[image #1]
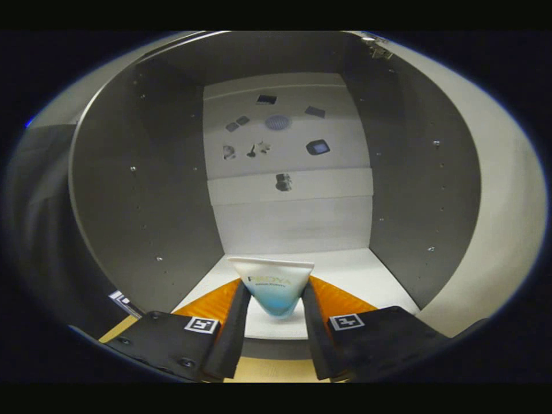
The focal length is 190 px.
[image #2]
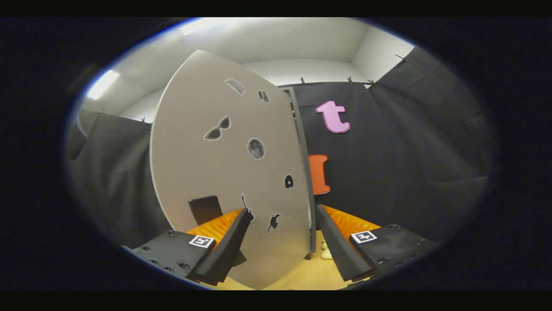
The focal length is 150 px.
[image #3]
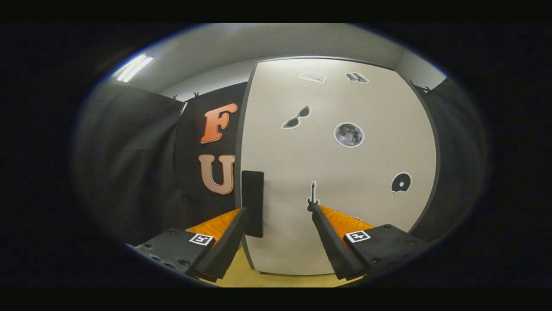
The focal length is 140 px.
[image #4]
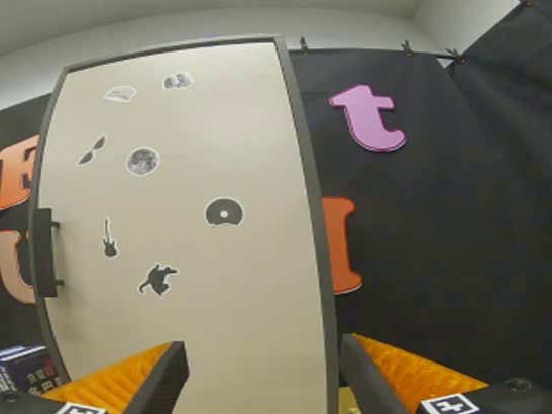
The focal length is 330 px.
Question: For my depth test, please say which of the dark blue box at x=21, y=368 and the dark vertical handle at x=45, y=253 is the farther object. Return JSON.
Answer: {"value": "dark blue box"}

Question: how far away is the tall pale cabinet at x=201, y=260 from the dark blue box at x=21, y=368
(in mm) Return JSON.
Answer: {"value_mm": 537}

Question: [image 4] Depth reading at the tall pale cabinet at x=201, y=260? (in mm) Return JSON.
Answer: {"value_mm": 378}

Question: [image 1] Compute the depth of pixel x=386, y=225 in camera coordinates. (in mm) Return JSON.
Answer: {"value_mm": 342}

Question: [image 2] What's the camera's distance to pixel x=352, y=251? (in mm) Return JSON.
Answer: {"value_mm": 58}

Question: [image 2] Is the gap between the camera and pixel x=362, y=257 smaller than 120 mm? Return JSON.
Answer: {"value": true}

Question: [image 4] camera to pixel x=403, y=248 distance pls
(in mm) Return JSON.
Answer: {"value_mm": 803}

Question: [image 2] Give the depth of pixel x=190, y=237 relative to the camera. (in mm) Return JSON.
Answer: {"value_mm": 68}

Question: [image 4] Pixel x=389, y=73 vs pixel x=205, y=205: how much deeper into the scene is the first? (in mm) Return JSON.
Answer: {"value_mm": 541}

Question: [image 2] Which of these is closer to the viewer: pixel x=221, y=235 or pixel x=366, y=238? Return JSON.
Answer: {"value": "pixel x=366, y=238"}

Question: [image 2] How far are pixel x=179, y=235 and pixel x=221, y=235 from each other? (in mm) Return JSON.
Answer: {"value_mm": 32}

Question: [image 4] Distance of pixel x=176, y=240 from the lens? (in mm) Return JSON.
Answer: {"value_mm": 380}

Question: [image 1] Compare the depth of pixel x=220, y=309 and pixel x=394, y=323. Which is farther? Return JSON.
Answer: {"value": "pixel x=220, y=309"}

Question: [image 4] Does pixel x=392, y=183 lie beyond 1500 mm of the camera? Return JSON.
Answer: {"value": false}

